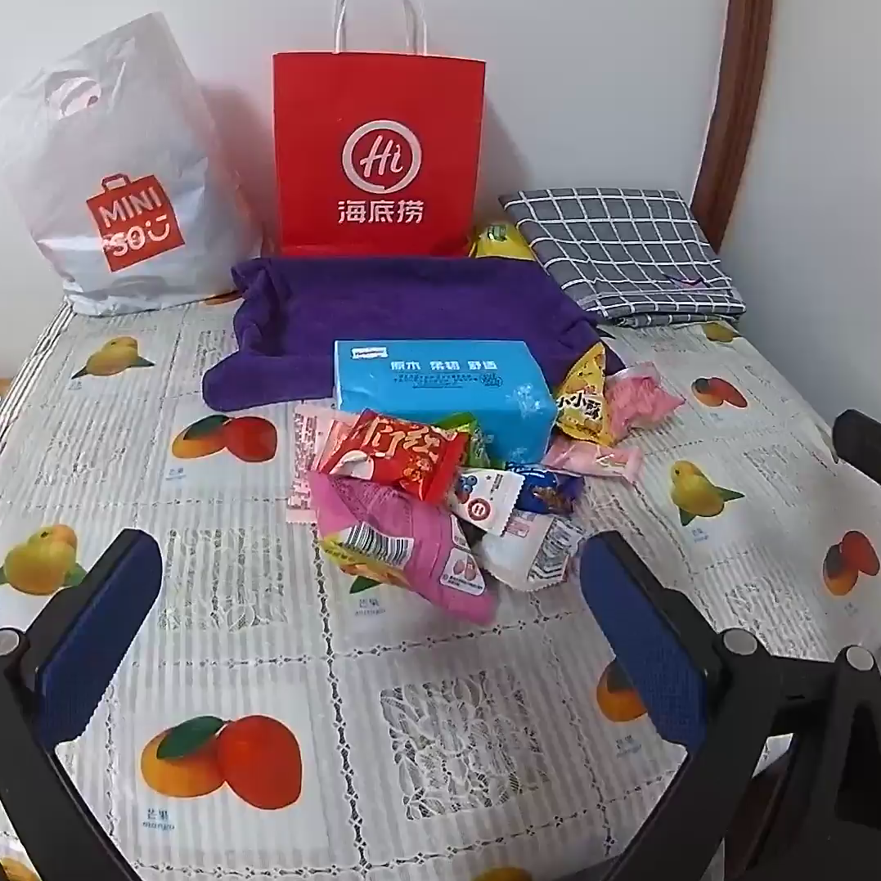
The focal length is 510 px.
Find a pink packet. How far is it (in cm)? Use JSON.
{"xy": [372, 526], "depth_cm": 24.3}
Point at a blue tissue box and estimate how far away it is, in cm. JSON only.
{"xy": [427, 382], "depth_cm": 34.4}
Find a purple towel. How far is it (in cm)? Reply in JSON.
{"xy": [299, 305], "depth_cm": 53.5}
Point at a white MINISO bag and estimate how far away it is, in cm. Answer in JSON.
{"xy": [118, 176], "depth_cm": 42.1}
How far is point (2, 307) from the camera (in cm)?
62.3
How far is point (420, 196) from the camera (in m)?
0.53
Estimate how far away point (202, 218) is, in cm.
47.5
